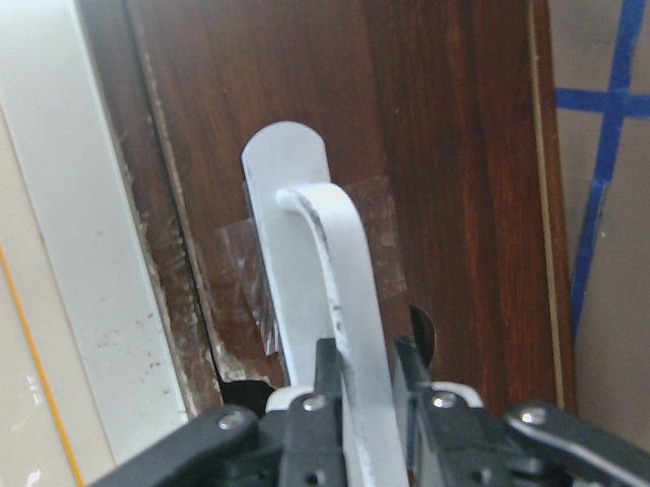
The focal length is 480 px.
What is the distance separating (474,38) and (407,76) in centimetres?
4.1

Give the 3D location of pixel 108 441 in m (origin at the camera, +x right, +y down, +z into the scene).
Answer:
(-0.081, 0.072, 0.170)

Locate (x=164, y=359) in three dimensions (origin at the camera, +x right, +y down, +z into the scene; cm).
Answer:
(-6.2, 4.3, 17.4)

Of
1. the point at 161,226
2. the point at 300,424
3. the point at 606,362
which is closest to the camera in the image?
the point at 300,424

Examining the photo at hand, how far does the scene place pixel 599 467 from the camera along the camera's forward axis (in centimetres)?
8.7

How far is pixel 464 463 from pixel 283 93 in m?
0.13

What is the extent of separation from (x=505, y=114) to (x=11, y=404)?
0.23m

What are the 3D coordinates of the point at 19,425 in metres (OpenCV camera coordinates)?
(-0.105, 0.061, 0.158)

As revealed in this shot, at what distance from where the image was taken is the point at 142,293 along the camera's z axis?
0.551 feet

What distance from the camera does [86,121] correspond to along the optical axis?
15.3 centimetres

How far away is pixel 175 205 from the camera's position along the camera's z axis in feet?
0.55

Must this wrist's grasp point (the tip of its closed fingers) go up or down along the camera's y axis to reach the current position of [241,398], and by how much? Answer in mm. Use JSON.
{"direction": "down", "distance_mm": 21}

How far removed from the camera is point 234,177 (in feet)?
0.54

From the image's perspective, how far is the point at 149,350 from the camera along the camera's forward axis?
6.76 inches

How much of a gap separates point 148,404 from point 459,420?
0.12 meters

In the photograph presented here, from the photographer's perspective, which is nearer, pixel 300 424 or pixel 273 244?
pixel 300 424

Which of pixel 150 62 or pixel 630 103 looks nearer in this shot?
pixel 150 62

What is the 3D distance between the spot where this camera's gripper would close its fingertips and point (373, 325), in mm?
27

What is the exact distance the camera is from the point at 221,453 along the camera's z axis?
96 millimetres

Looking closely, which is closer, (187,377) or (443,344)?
(187,377)

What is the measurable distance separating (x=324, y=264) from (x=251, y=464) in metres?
0.05

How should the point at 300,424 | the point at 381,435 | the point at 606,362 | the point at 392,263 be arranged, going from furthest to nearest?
the point at 606,362 > the point at 392,263 > the point at 381,435 > the point at 300,424

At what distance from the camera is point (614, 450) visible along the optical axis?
0.09 meters

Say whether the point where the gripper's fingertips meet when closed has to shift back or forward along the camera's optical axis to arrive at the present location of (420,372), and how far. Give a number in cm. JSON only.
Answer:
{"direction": "back", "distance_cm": 3.3}

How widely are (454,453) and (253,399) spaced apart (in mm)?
108

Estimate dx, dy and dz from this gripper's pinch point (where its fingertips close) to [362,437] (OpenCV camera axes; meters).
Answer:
(-0.003, 0.019, -0.019)

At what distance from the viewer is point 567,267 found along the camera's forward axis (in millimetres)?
256
